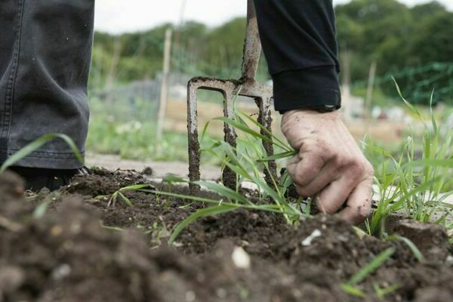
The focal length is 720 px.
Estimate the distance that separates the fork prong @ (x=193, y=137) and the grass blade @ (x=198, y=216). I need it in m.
Close to 0.4 metres.

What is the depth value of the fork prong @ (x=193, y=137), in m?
Around 1.4 metres.

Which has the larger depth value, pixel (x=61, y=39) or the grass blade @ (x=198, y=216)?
The farther one is pixel (x=61, y=39).

